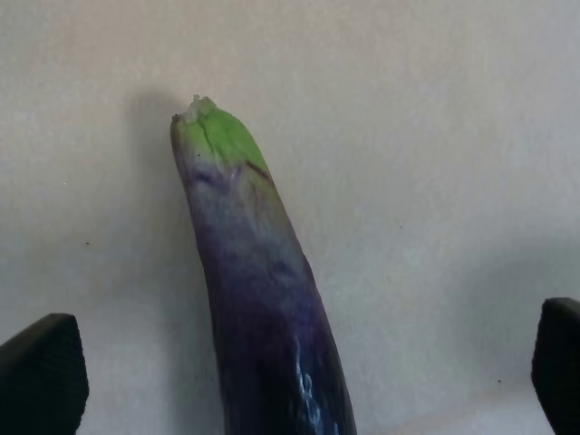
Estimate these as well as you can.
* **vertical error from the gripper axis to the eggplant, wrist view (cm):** 3.6 down
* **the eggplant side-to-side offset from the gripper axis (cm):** 0.6 left
